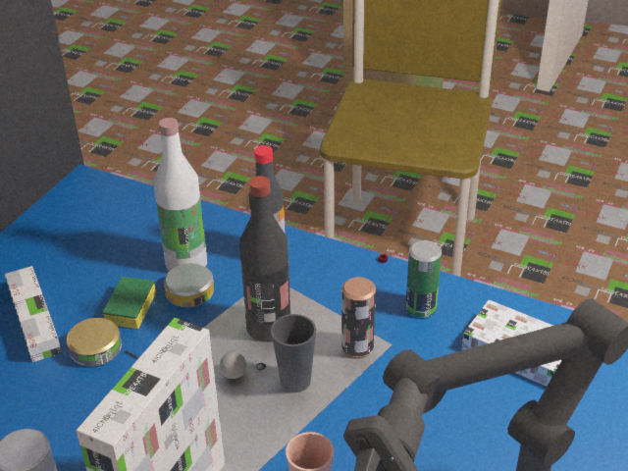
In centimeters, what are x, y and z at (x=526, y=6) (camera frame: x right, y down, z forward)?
(92.9, -100.2, 424.2)

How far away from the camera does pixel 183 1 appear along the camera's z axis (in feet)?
14.550

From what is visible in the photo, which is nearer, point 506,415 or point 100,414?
point 100,414

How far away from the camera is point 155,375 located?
1.185m

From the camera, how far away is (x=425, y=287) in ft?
5.257

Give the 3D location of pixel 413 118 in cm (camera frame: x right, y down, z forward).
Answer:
(28.6, -33.7, 279.0)

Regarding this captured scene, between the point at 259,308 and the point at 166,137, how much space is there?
1.043 ft

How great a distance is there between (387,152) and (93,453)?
5.453 ft

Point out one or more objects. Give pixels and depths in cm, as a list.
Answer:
- can (423, 279): 159.0 cm

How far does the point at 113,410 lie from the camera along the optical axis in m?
1.142

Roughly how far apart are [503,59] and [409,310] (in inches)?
100.41

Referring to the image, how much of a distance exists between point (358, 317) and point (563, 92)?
251.5 centimetres

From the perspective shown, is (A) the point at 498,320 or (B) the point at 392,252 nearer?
(A) the point at 498,320

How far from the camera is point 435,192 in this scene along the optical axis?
3.278 metres

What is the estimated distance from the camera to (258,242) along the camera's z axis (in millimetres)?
1486

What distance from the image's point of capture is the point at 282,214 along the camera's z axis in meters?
1.712

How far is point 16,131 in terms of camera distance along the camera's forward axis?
1.811 metres

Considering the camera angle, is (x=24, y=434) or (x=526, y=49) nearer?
(x=24, y=434)
